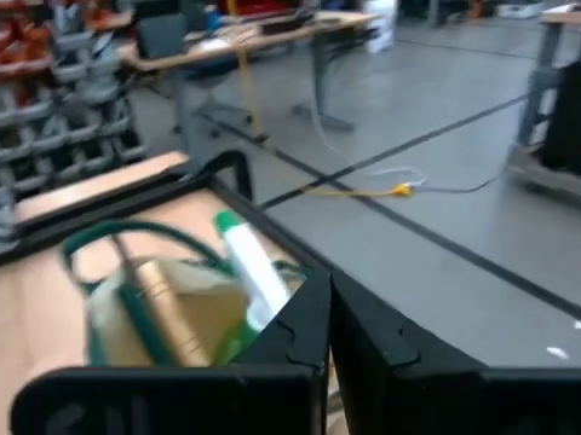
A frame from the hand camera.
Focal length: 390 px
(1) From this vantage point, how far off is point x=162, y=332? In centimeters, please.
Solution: approximately 27.8 centimeters
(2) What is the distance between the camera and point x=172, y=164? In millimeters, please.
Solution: approximately 716 millimeters
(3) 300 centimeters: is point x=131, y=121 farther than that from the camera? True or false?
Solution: false
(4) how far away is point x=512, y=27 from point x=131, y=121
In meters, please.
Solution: approximately 5.668 meters
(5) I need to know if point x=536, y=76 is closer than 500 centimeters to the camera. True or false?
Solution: true
